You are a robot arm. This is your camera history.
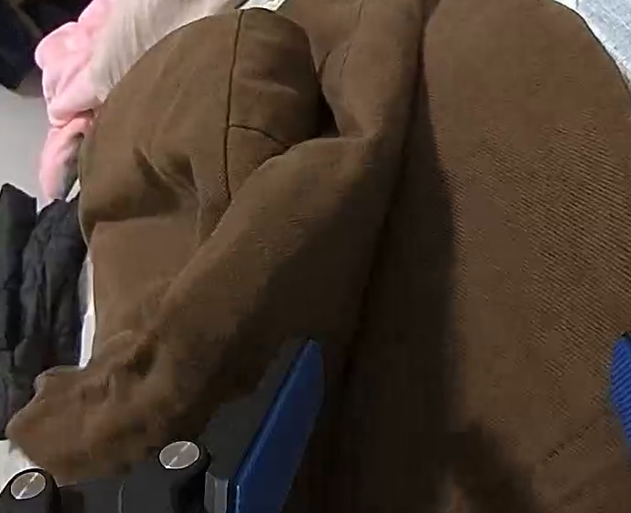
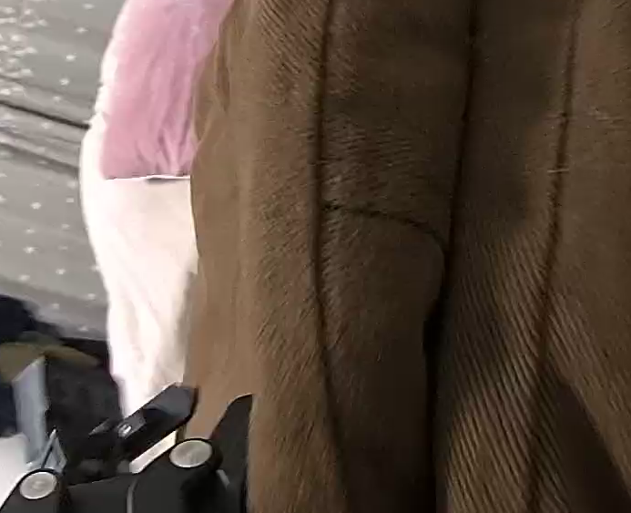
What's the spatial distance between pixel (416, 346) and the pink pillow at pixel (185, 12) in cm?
83.3

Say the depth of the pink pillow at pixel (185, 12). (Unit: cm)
79.0

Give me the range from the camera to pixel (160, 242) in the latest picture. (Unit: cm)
100.9

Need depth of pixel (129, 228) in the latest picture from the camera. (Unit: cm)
106.8

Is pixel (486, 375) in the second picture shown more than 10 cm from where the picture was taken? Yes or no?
no

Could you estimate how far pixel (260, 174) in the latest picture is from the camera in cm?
8.5

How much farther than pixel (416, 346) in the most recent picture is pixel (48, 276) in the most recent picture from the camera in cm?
258.0

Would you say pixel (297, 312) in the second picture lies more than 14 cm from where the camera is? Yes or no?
no

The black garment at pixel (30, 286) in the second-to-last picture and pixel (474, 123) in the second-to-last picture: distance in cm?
61.3

